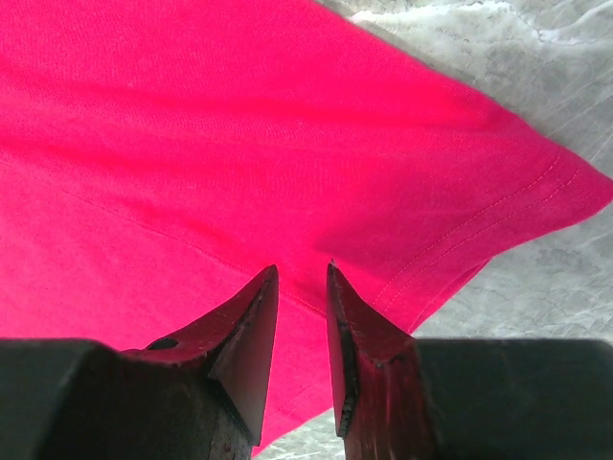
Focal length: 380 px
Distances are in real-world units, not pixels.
The direct distance between point <83, 126> and point <260, 332> works out to 116 mm.
Of the two, point <260, 332> and point <488, 183>, the one nearest the camera is point <260, 332>.
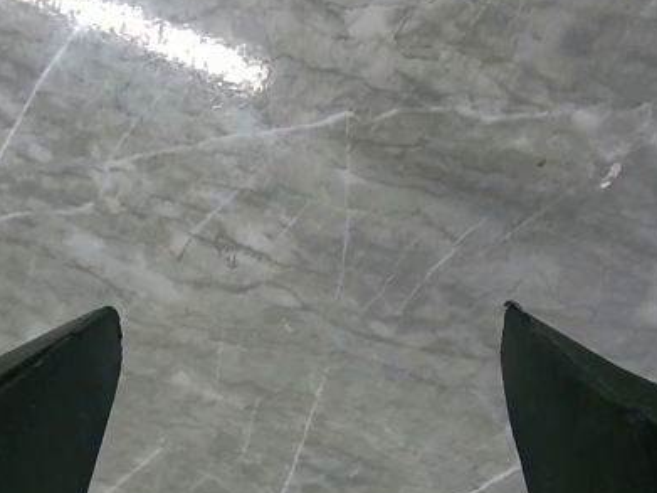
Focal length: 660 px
The direct distance between point <246, 63> and point <432, 132> works out to 64 mm.
Of the two, point <246, 63> and point <516, 371>, the one nearest the camera is point <516, 371>.
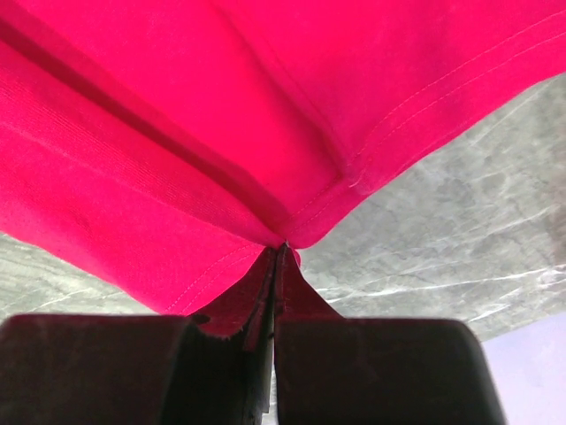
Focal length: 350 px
The direct distance between point <518, 135> and point <312, 157> works out to 89 mm.
Of the two, point <394, 312> and point <518, 135>, the one nearest the camera is point <518, 135>.
